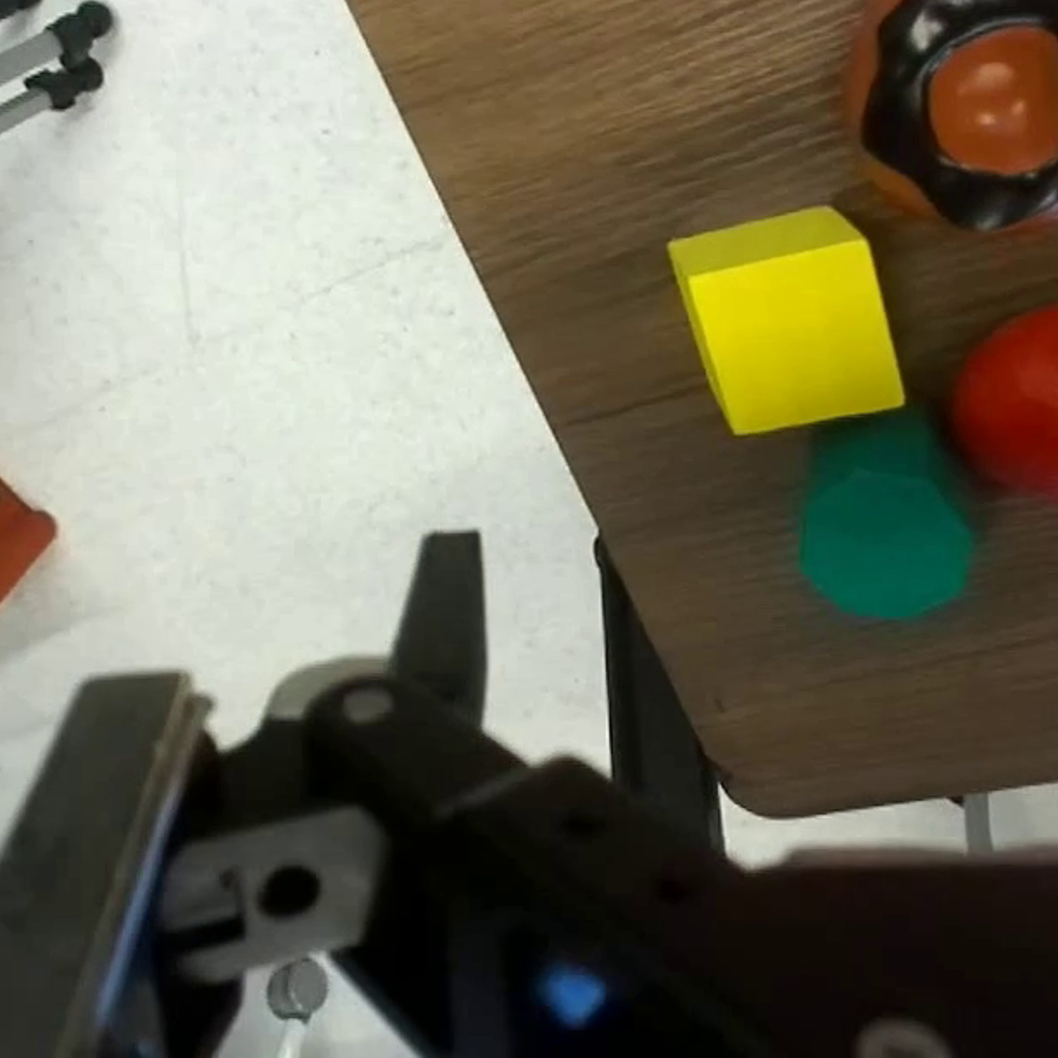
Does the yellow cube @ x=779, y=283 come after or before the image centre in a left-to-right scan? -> After
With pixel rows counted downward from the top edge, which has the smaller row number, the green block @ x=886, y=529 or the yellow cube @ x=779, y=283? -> The yellow cube
